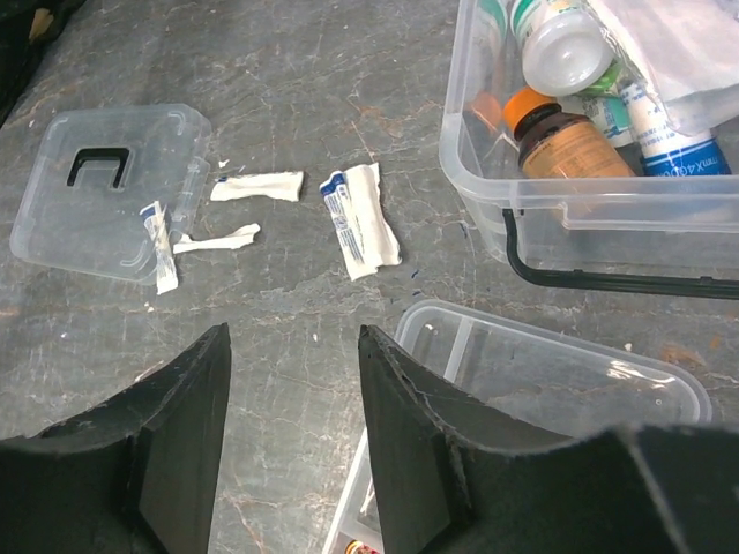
What is the distance between the camera and the brown bottle (cm)? No need to be exact.
Approx. 27 centimetres
from the fingertips, is the orange cap @ (527, 100) under 50 centimetres away
Yep
Is the brown bottle leftward or rightward of the gripper?
Right
